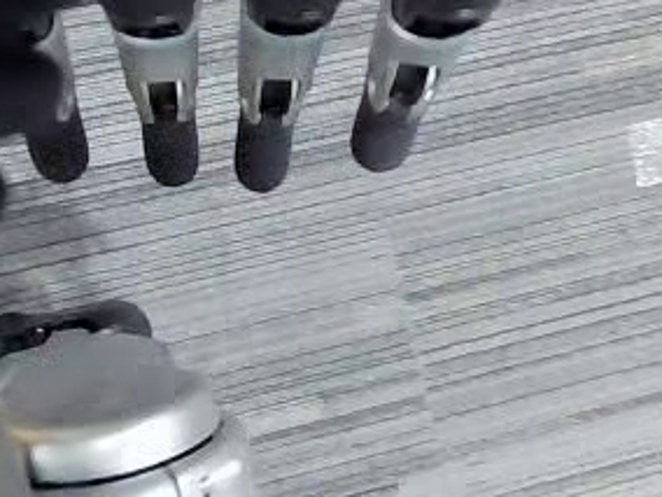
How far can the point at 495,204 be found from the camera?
655 millimetres

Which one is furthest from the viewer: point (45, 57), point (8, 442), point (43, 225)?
point (43, 225)

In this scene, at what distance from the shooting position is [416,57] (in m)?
0.155

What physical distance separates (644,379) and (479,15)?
2.065 ft

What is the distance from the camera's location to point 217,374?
58.9 cm

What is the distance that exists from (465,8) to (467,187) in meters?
0.532

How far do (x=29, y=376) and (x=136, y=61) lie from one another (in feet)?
0.624

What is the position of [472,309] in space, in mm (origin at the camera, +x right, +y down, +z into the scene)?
(113, 51, 650)

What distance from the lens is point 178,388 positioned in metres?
0.281

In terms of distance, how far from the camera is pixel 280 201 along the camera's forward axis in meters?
0.604

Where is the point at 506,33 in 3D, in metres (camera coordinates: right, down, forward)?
(0.143, -0.180, 0.668)

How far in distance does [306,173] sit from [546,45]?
0.770 feet

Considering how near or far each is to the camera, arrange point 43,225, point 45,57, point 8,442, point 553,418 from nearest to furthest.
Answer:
1. point 45,57
2. point 8,442
3. point 43,225
4. point 553,418

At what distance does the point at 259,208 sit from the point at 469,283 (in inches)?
7.35

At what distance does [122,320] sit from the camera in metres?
0.561

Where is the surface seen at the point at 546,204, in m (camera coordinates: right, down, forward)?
(0.174, -0.037, 0.669)

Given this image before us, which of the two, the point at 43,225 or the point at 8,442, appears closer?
the point at 8,442

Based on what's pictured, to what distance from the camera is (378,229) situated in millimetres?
625

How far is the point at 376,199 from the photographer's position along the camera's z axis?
625mm

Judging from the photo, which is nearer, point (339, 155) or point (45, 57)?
point (45, 57)

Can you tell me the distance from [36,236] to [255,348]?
0.649 ft

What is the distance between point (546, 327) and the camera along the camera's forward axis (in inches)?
26.35

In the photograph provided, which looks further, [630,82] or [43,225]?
[630,82]
